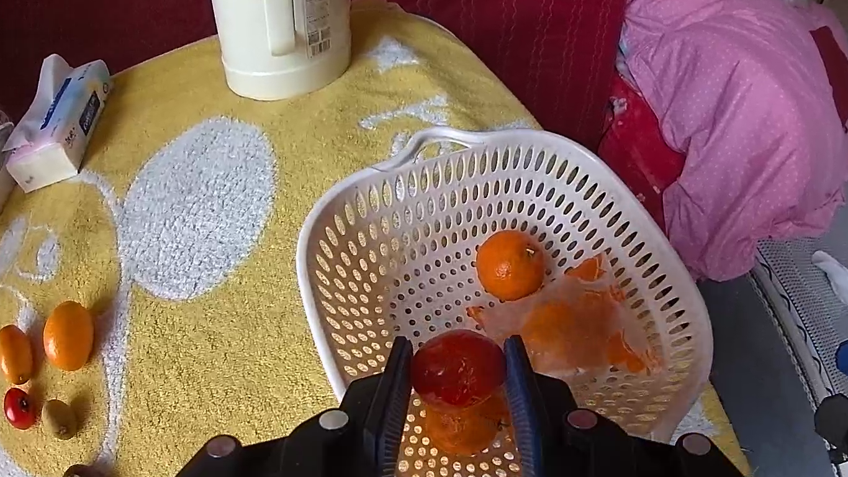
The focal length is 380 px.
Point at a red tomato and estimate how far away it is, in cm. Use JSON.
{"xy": [459, 367], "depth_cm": 11.0}
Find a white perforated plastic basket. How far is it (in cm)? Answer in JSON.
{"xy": [387, 247], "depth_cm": 20.0}
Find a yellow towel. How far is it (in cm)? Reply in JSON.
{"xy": [173, 233], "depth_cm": 20.2}
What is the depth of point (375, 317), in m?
0.198
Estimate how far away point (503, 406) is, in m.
0.153
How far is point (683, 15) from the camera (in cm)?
87.1
